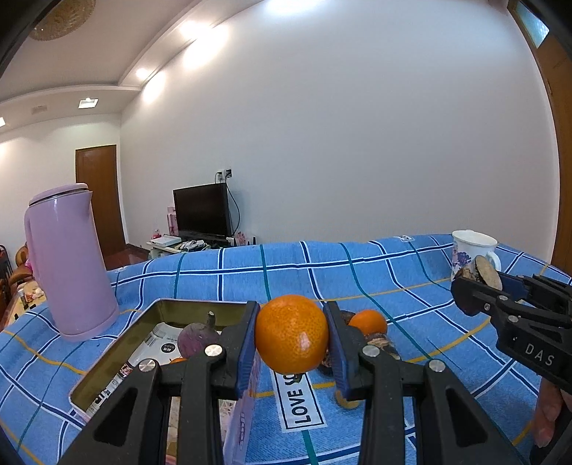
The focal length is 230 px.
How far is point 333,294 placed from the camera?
35.0 centimetres

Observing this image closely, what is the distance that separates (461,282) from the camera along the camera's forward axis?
125 mm

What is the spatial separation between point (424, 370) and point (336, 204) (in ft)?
4.625

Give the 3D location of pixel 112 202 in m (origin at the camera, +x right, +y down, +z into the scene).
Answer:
(-3.242, -0.634, 3.304)

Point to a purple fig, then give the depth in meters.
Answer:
(197, 339), 0.190 meters

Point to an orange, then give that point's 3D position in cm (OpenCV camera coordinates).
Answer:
(292,334), at (0.3, 4.2, 8.8)

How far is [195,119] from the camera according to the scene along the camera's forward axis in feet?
6.469

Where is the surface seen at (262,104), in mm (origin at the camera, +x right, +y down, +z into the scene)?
(-181, -1000, 1551)

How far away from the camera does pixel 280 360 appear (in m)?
0.085

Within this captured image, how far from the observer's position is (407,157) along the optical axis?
1.124 metres

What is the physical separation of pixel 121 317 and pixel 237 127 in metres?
1.762

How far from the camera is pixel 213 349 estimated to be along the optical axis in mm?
74

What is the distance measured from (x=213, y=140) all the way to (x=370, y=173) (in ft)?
4.590

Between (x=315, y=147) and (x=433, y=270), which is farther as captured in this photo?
(x=315, y=147)

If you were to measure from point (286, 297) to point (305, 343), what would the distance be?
0.026 meters

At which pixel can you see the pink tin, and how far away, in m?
(112, 350), 0.156 m

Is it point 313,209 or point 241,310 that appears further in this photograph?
point 313,209

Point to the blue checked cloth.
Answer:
(361, 275)

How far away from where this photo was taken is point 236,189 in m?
1.835

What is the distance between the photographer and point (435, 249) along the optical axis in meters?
0.416
